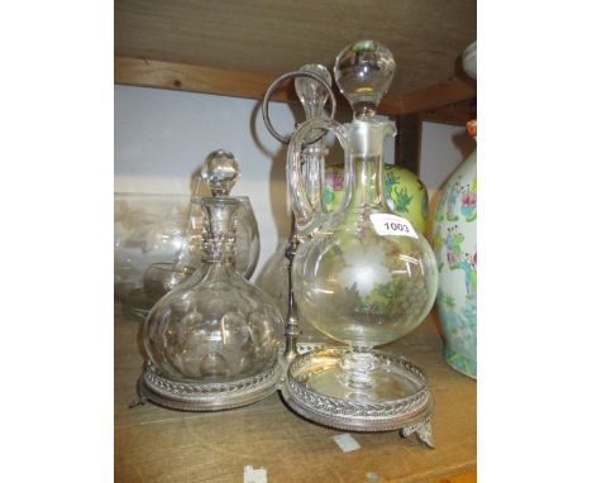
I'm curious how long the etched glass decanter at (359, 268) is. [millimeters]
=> Around 321mm.
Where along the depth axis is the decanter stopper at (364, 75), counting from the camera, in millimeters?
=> Around 498mm.
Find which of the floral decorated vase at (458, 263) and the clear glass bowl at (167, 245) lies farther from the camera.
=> The clear glass bowl.
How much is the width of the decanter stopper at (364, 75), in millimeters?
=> Around 48mm.
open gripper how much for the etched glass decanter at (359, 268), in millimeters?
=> Around 117mm.
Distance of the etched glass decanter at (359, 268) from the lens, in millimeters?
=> Around 493mm.
